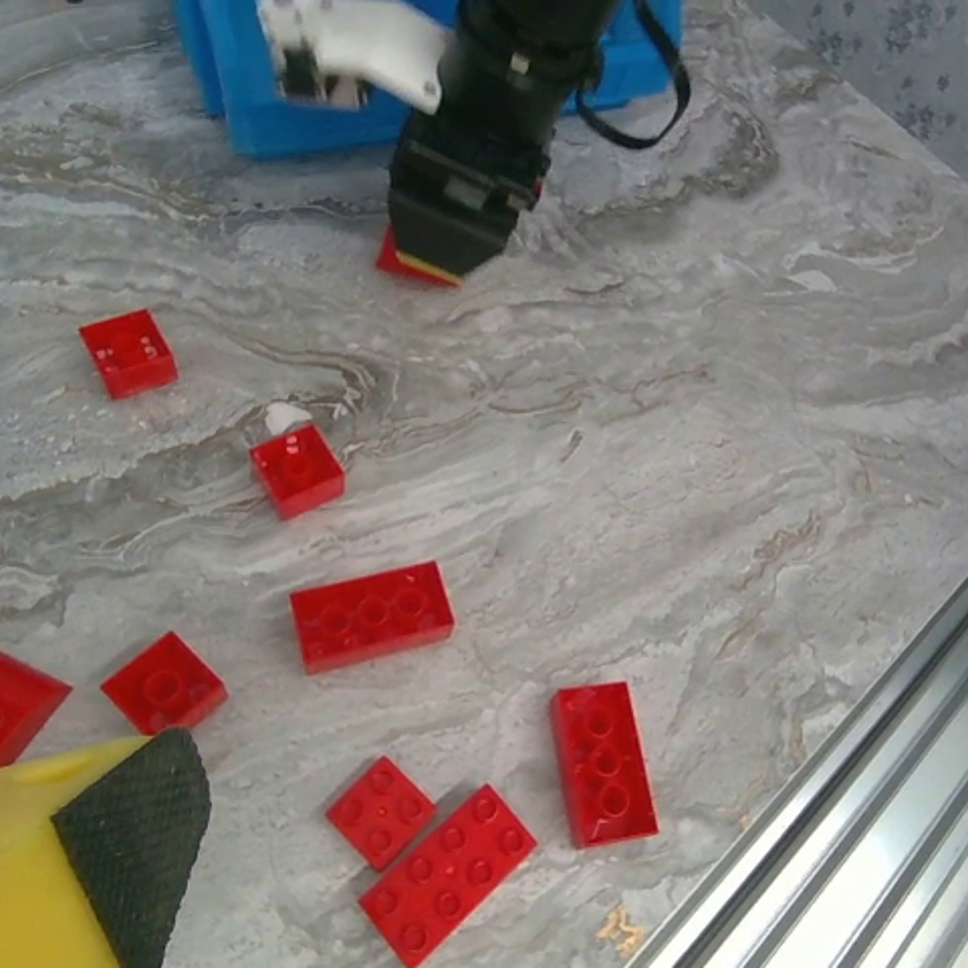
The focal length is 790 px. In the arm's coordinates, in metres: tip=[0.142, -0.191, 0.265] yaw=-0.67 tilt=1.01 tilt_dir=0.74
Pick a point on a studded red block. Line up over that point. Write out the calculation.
Studded red block: pixel (420, 902)
Where the gripper would land: (425, 902)
Gap right in the image: about -0.001 m
Gap up in the image: about 0.000 m
Image right, in the arm's axes = (cos(yaw), sin(yaw)) = (cos(-0.67), sin(-0.67)) = (0.784, -0.621)
Image up, in the arm's axes = (-sin(yaw), cos(yaw)) = (0.621, 0.784)
Move = gap right * image right + gap up * image up = -0.001 * (0.784, -0.621) + 0.000 * (0.621, 0.784) = (-0.001, 0.001) m
Target = tip + move = (0.142, -0.191) + (-0.001, 0.001) = (0.141, -0.190) m
Length of the move = sqrt((-0.001)^2 + 0.001^2) = 0.001 m
Lined up before the move (within 0.02 m)? 0.001 < 0.02, so yes
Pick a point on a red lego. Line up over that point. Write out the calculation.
Red lego: pixel (593, 724)
Where the gripper would land: (425, 902)
Gap right in the image: about 0.065 m
Gap up in the image: about 0.069 m
Image right, in the arm's axes = (cos(yaw), sin(yaw)) = (cos(-0.67), sin(-0.67)) = (0.784, -0.621)
Image up, in the arm's axes = (-sin(yaw), cos(yaw)) = (0.621, 0.784)
Move = gap right * image right + gap up * image up = 0.065 * (0.784, -0.621) + 0.069 * (0.621, 0.784) = (0.094, 0.014) m
Target = tip + move = (0.142, -0.191) + (0.094, 0.014) = (0.236, -0.177) m
Length of the move = sqrt(0.094^2 + 0.014^2) = 0.095 m
Lined up before the move (within 0.02 m)? 0.095 >= 0.02, so no
